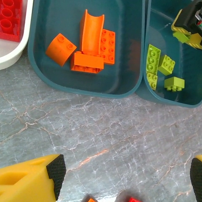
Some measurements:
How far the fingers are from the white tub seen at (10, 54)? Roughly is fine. It's 7 in.
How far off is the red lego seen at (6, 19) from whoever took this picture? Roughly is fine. That's 9 in.
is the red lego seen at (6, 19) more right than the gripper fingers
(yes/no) No
